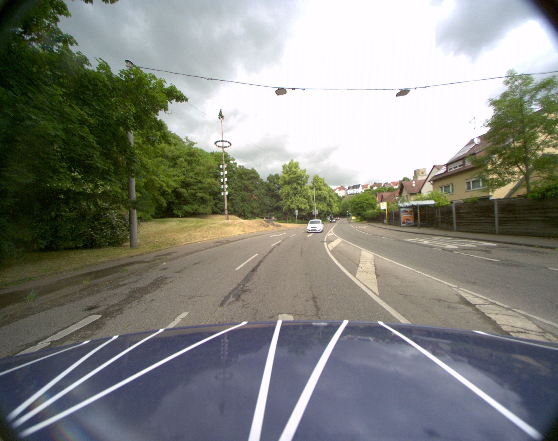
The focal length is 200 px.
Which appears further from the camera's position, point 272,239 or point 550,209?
point 272,239

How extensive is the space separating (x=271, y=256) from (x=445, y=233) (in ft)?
45.2

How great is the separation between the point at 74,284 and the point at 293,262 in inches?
261

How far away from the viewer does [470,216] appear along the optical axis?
13.1 metres

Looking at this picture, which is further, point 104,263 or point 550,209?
point 550,209

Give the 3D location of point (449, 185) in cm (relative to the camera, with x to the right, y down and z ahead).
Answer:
(2446, -529, 2822)

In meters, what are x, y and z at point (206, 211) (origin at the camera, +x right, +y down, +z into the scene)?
(-14.19, -2.24, 38.02)

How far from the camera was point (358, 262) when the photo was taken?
748 centimetres

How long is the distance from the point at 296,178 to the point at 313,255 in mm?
36768

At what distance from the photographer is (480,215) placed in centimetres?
1235

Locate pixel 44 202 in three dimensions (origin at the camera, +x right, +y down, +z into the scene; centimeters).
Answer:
(-756, -65, 628)

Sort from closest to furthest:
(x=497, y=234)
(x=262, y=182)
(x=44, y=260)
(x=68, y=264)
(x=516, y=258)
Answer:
(x=516, y=258) < (x=68, y=264) < (x=44, y=260) < (x=497, y=234) < (x=262, y=182)

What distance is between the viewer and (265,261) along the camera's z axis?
26.3ft

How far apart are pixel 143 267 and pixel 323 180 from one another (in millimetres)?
67547

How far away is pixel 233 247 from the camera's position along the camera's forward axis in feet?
40.9

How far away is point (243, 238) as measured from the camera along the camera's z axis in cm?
1733

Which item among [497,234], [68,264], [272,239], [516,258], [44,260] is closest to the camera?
[516,258]

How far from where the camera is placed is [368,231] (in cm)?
2217

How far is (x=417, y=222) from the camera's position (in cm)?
2229

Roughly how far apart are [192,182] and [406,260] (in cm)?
3663

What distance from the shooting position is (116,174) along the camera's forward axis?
7.04m

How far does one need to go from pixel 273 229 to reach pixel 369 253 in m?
20.7

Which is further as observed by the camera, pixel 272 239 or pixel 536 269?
pixel 272 239
